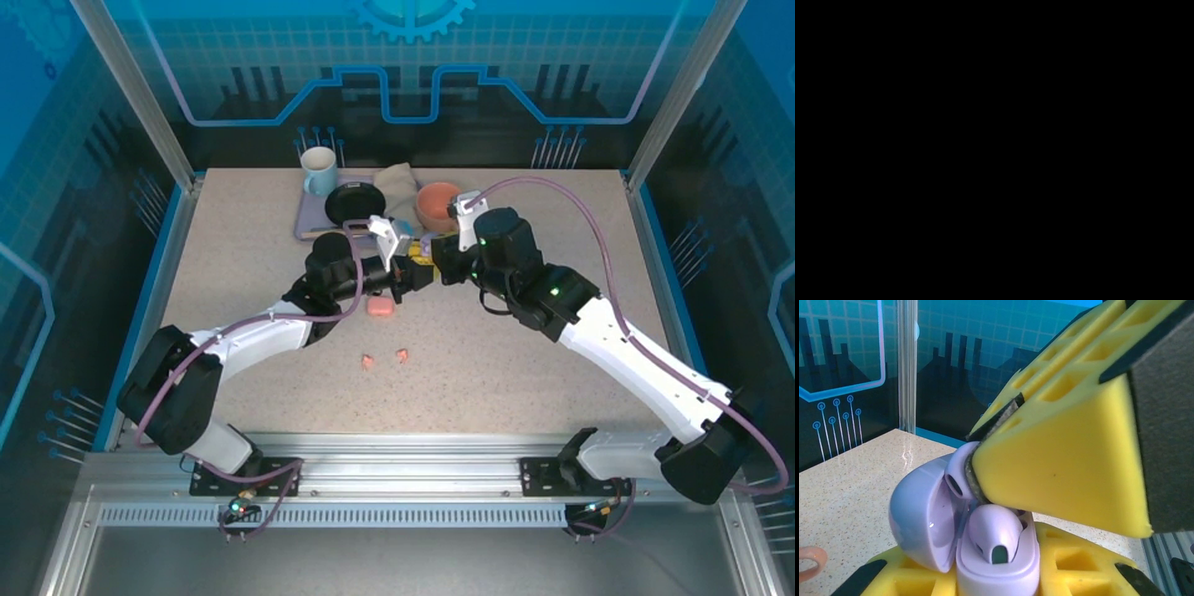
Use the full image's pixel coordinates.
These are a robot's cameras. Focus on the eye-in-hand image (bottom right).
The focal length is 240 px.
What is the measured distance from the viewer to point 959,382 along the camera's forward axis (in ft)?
2.274

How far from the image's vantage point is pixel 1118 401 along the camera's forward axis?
38mm

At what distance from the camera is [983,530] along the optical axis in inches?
2.25

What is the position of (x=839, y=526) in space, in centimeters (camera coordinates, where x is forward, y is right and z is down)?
(40.0, -26.4, 13.3)

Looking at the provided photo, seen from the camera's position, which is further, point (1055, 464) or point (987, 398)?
point (987, 398)

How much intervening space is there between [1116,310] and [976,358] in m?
0.622

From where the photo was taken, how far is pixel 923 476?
0.203 feet

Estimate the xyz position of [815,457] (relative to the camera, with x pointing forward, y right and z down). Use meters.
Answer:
(0.537, -0.409, 0.024)

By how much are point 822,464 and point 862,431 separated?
0.139m

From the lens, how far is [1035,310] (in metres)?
0.557

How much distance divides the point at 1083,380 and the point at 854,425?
68.5 cm

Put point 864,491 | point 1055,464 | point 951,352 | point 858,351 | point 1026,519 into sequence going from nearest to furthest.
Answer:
point 1055,464 → point 1026,519 → point 864,491 → point 858,351 → point 951,352

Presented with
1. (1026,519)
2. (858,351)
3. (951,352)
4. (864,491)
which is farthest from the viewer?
(951,352)

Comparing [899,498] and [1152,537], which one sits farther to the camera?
[1152,537]

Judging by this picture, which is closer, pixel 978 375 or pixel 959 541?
pixel 959 541

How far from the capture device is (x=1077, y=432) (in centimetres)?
4.3

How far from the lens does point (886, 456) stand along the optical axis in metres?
0.608

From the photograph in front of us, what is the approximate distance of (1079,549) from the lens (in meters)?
0.067

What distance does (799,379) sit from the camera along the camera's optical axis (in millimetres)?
462

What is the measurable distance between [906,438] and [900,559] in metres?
0.689

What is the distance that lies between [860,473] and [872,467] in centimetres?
3.3

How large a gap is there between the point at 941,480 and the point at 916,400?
0.760 meters

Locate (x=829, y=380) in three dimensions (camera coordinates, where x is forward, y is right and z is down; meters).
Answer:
(0.519, -0.365, -0.146)
